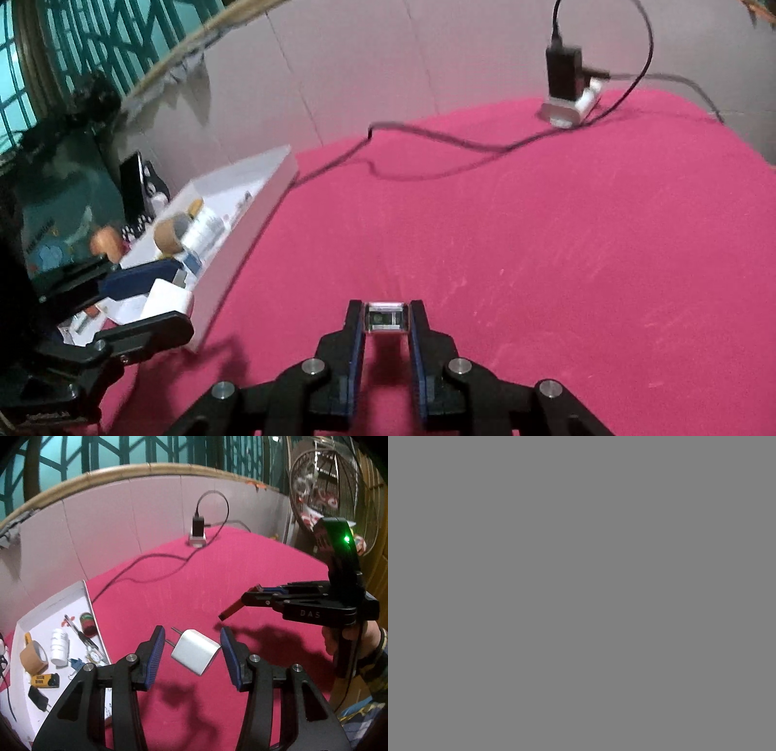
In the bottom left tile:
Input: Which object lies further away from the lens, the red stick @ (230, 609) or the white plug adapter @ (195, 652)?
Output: The red stick.
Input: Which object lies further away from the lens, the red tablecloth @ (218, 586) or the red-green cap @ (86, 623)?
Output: The red tablecloth.
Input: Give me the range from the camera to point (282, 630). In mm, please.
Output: Around 229 mm.
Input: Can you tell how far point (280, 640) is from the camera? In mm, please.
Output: Around 214 mm.
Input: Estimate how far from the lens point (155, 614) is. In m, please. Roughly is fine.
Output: Around 0.27 m.
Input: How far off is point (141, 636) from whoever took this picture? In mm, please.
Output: Around 231 mm.
